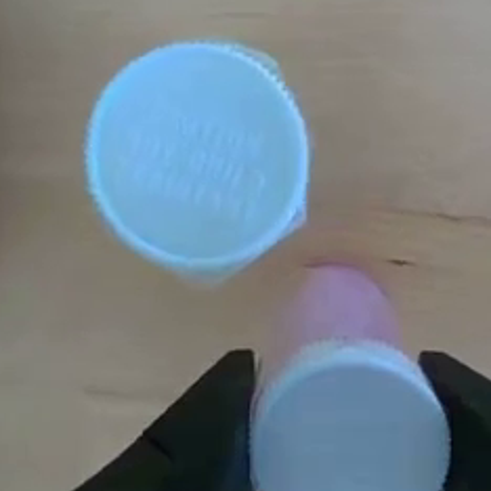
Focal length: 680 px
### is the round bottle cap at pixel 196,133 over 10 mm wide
yes

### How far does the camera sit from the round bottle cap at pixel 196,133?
around 8 cm

